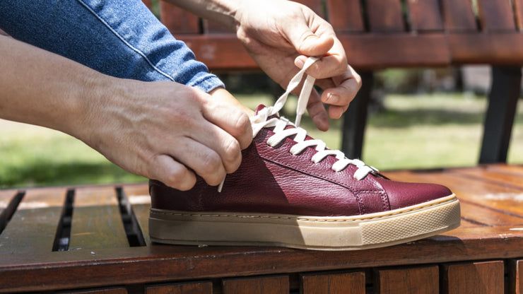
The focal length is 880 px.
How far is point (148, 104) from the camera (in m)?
0.76
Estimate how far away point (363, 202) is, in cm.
80.1
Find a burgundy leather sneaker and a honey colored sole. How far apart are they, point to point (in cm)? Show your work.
Burgundy leather sneaker: pixel (300, 197), depth ~ 80.9 cm
Honey colored sole: pixel (306, 228), depth ~ 79.7 cm
Offset across the image ~ 2.8 cm
Depth offset = 80.9 - 79.7 = 1.2 cm
Distance = sqrt(offset across the image**2 + depth offset**2) = sqrt(2.8**2 + 1.2**2) = 3.0 cm
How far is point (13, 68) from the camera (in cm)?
73.4
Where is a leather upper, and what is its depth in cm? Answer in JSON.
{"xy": [294, 186], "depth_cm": 81.2}
